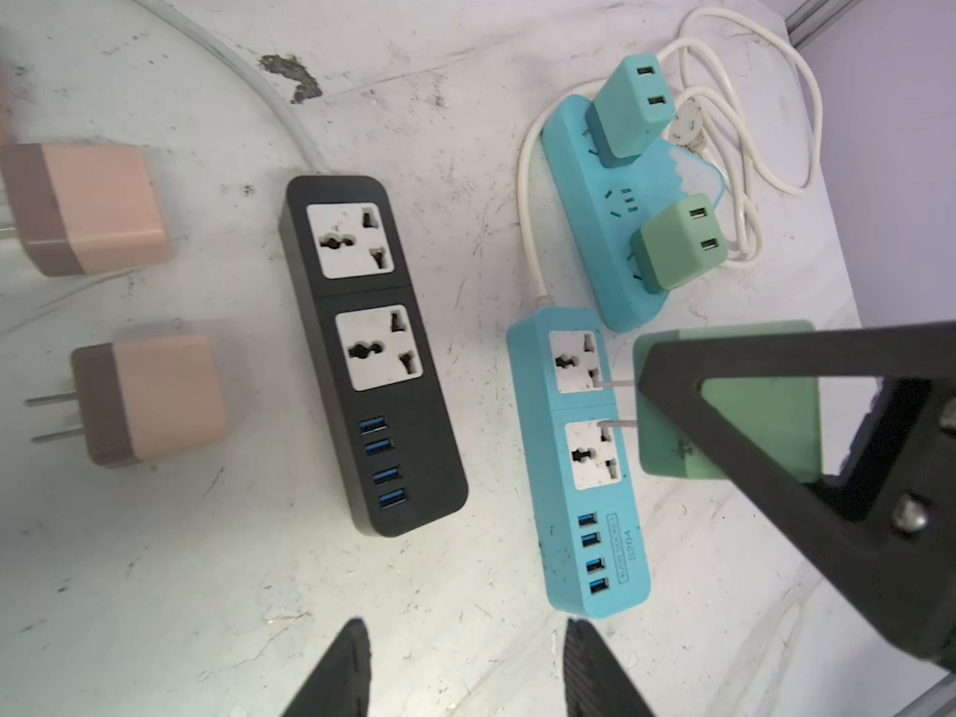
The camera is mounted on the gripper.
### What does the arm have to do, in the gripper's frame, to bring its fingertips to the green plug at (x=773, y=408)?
right: 3.1in, up: 1.2in and forward: 1.6in

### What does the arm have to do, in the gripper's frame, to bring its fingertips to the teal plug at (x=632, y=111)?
right: 3.8in, up: 4.0in and forward: 9.7in

